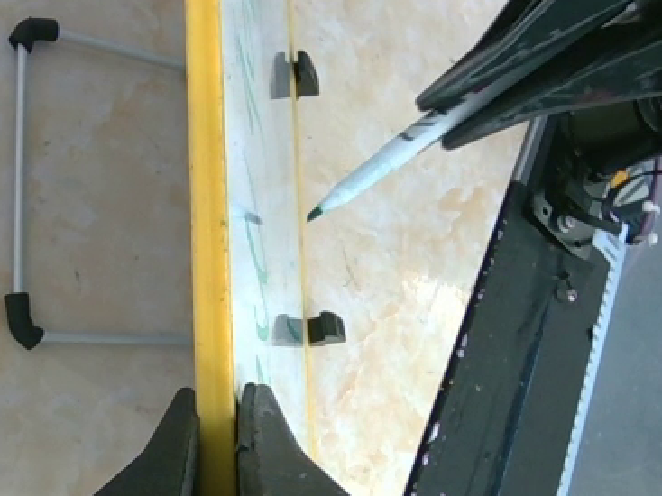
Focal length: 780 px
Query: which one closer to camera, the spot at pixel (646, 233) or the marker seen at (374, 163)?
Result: The marker seen at (374, 163)
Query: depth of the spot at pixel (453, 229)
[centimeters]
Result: About 53.9 centimeters
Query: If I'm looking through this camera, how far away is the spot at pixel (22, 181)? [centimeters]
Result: About 34.8 centimeters
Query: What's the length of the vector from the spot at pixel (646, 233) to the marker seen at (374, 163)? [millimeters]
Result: About 462 millimeters
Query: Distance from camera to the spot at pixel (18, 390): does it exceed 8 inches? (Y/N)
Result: Y
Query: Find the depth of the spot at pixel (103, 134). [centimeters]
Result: About 38.3 centimeters
